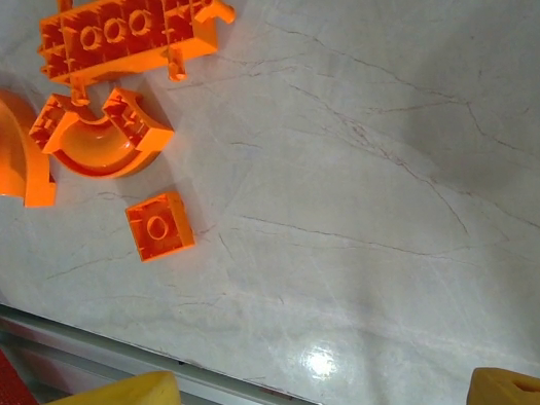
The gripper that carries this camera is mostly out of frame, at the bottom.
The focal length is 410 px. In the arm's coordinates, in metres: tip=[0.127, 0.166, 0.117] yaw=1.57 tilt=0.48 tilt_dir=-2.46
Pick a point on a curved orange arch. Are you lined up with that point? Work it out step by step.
Curved orange arch: at (20, 167)
Going straight down, the gripper lands at: (391, 291)
Gap right in the image ≈ -0.234 m
Gap up in the image ≈ 0.068 m
Image right, in the arm's axes = (cos(yaw), sin(yaw)) = (cos(1.57), sin(1.57)) = (0.001, 1.000)
Image up, in the arm's axes = (-sin(yaw), cos(yaw)) = (-1.000, 0.001)
Move = gap right * image right + gap up * image up = -0.234 * (0.001, 1.000) + 0.068 * (-1.000, 0.001) = (-0.068, -0.234) m
New position = tip + move = (0.127, 0.166) + (-0.068, -0.234) = (0.059, -0.068) m
Length of the move = sqrt((-0.068)^2 + (-0.234)^2) = 0.244 m
Lined up (within 0.02 m)? 0.244 >= 0.02, so no
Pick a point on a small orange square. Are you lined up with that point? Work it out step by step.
Small orange square: at (159, 225)
Going straight down, the gripper lands at: (391, 291)
Gap right in the image ≈ -0.124 m
Gap up in the image ≈ 0.032 m
Image right, in the arm's axes = (cos(yaw), sin(yaw)) = (cos(1.57), sin(1.57)) = (0.001, 1.000)
Image up, in the arm's axes = (-sin(yaw), cos(yaw)) = (-1.000, 0.001)
Move = gap right * image right + gap up * image up = -0.124 * (0.001, 1.000) + 0.032 * (-1.000, 0.001) = (-0.032, -0.124) m
New position = tip + move = (0.127, 0.166) + (-0.032, -0.124) = (0.095, 0.042) m
Length of the move = sqrt((-0.032)^2 + (-0.124)^2) = 0.128 m
Lined up (within 0.02 m)? 0.128 >= 0.02, so no
